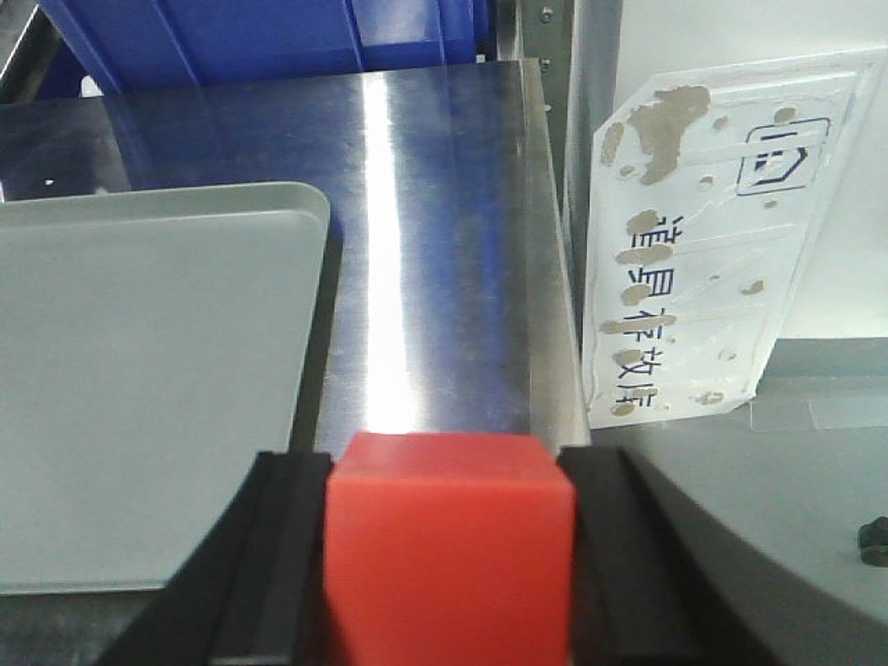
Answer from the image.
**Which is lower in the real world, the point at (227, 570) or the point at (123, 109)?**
The point at (123, 109)

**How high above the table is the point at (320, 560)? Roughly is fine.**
188 mm

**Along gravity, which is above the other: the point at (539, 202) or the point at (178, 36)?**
The point at (178, 36)

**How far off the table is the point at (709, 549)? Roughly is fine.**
193 mm

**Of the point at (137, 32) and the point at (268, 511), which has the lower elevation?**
The point at (137, 32)

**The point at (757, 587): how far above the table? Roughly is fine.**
197 mm

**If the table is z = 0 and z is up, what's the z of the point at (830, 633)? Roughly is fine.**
202 mm

